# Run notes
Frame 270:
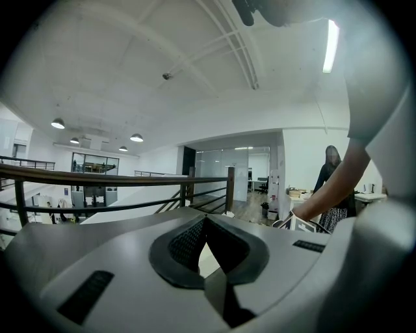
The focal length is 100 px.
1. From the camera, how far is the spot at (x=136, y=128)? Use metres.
4.85
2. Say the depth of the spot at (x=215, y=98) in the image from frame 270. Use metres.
2.86
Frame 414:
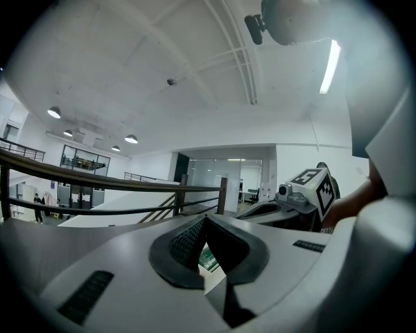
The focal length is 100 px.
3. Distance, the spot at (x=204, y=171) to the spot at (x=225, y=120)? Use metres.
3.07
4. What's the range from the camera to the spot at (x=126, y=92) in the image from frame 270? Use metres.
2.37
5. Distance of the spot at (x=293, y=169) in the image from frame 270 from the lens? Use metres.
1.67
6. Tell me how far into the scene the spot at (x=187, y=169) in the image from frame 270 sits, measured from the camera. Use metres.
4.64
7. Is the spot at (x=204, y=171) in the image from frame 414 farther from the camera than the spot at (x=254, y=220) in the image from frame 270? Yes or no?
yes
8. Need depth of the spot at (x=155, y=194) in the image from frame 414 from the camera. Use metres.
2.38
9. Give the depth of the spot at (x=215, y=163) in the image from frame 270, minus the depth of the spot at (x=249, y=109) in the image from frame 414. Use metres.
2.64
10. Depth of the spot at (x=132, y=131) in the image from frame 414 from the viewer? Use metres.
4.95
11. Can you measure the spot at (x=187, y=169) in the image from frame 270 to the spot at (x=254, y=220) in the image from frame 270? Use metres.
3.50
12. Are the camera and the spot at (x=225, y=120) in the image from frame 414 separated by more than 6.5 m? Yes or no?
no
